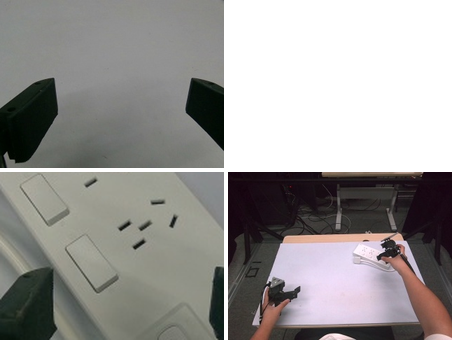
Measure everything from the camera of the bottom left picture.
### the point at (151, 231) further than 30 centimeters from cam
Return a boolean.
false

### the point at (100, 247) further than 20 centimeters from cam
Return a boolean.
false

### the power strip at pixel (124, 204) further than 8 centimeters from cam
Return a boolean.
true

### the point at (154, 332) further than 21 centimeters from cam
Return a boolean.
false

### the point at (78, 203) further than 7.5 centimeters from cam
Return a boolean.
true

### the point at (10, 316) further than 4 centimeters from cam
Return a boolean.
true

